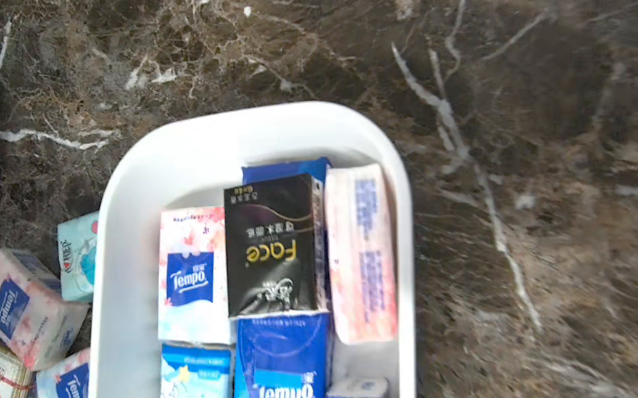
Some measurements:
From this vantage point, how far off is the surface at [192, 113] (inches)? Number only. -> 11.7
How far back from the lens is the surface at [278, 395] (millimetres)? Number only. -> 204
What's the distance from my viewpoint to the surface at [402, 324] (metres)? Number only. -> 0.168
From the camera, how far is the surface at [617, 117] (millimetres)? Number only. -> 227
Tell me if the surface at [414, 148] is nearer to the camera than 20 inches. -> yes
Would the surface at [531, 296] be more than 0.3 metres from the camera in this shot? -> no
